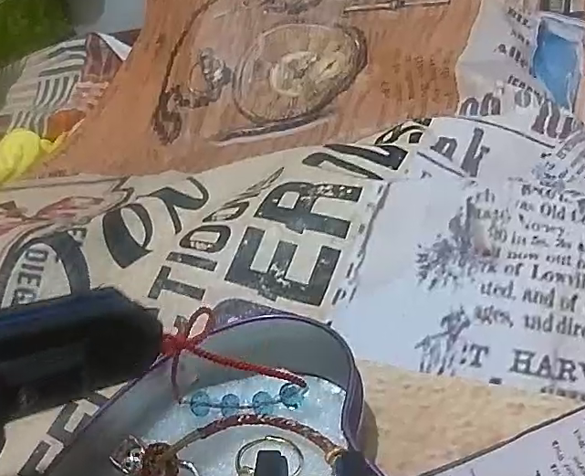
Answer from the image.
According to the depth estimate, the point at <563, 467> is 14.5 cm from the camera.
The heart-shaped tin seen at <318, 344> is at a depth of 16.5 cm.
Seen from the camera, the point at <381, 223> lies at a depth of 23.3 cm.
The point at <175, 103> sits 52.5 cm from the camera.
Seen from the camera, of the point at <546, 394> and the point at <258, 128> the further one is the point at <258, 128>.
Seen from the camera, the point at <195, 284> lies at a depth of 22.7 cm.
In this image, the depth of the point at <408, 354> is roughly 18.9 cm.
